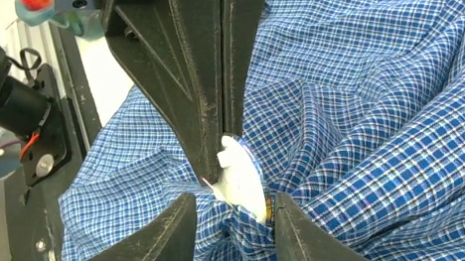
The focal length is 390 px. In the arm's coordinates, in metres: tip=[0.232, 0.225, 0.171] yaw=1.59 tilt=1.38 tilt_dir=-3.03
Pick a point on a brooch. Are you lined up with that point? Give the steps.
Brooch: at (239, 180)
Spot straight below the gripper: (237, 203)
Error right in the image ≈ 0.003 m
Error up in the image ≈ 0.008 m
Image right, in the arm's axes = (cos(yaw), sin(yaw)) = (cos(1.59), sin(1.59)) = (-0.019, 1.000)
Image up, in the arm's axes = (-sin(yaw), cos(yaw)) = (-1.000, -0.019)
Move = error right × image right + error up × image up = 0.003 × (-0.019, 1.000) + 0.008 × (-1.000, -0.019) = (-0.008, 0.003) m
Target = tip + move = (0.232, 0.225) + (-0.008, 0.003) = (0.224, 0.228) m
Distance to move = √((-0.008)² + 0.003²) = 0.009 m
Lined up (within 0.02 m)? 0.009 < 0.02, so yes
